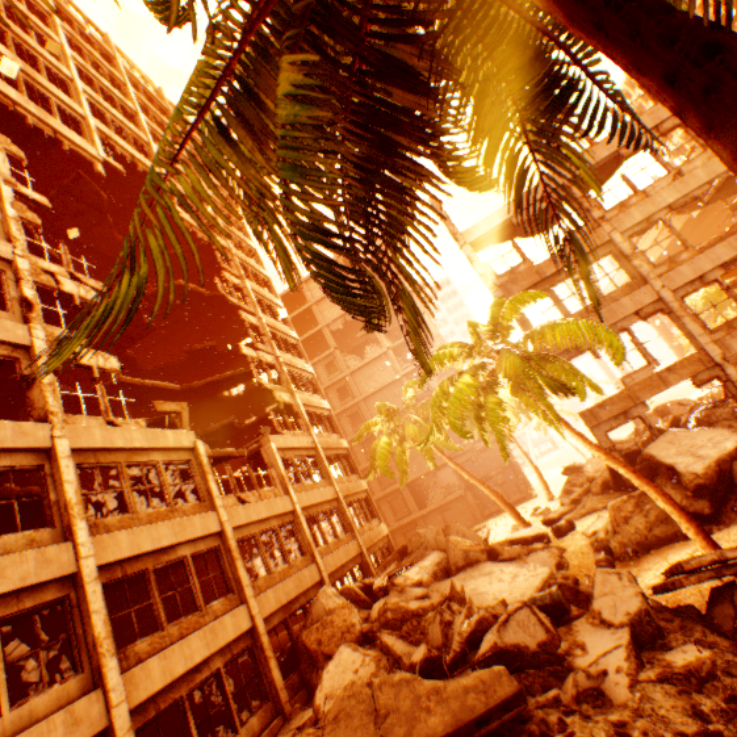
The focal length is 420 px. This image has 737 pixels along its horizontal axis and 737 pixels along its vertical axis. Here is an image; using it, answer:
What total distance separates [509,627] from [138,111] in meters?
33.9

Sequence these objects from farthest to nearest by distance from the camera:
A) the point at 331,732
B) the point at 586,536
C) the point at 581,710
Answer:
the point at 586,536 > the point at 331,732 > the point at 581,710

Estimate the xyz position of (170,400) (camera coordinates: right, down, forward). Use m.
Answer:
(-11.78, 1.84, 24.93)

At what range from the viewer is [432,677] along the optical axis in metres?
9.01

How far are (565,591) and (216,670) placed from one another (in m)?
9.53

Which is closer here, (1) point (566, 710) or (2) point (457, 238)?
(1) point (566, 710)

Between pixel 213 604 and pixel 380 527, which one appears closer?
pixel 213 604

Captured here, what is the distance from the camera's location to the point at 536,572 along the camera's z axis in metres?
13.8

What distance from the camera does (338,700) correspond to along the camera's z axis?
28.1 ft

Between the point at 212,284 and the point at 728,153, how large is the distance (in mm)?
33362

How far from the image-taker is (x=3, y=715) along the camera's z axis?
7.28 meters

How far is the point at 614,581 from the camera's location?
9268 millimetres

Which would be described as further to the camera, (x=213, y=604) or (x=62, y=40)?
(x=62, y=40)

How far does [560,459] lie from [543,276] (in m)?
60.6

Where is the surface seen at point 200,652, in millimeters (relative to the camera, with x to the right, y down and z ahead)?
(-4342, 7302, 11040)

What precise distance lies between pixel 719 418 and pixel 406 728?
14483 millimetres

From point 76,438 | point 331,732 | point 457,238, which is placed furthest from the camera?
point 457,238

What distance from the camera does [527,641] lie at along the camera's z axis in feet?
28.9

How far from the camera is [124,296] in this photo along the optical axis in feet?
6.73

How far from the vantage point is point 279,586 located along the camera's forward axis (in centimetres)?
1511

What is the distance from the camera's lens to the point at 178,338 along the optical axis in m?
30.3

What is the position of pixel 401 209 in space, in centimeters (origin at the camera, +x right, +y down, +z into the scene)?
(28, -137, 357)

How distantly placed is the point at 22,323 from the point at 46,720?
9.23 metres
